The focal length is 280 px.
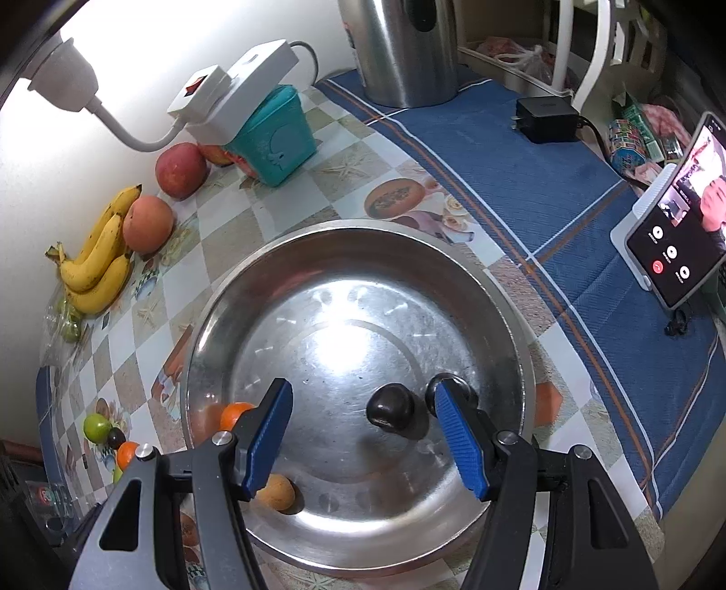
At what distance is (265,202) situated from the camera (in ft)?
0.82

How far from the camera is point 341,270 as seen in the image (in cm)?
19.9

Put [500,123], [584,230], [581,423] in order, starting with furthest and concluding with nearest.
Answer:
1. [500,123]
2. [584,230]
3. [581,423]

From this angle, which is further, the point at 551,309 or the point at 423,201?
the point at 423,201

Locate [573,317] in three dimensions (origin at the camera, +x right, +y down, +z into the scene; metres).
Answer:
(0.152, 0.004, 0.157)

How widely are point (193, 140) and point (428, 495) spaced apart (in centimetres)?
46.9

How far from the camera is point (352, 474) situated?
6.37 inches

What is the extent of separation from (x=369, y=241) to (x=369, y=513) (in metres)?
0.18

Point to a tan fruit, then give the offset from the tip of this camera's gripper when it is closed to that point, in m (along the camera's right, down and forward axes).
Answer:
[277,492], offset (-0.056, 0.081, 0.019)

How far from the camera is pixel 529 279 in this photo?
0.17 metres

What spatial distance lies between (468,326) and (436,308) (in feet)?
0.08

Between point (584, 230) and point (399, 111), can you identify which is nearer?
point (584, 230)

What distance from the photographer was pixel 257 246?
0.23 m

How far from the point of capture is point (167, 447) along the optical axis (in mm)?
196

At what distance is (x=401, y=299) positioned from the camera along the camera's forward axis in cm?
18.8

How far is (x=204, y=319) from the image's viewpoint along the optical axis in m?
0.18

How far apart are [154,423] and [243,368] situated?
0.14 m

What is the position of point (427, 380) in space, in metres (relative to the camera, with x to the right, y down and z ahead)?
(0.042, 0.044, 0.171)

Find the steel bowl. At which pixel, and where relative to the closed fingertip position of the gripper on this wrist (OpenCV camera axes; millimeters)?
(446, 302), offset (54, -42, 44)
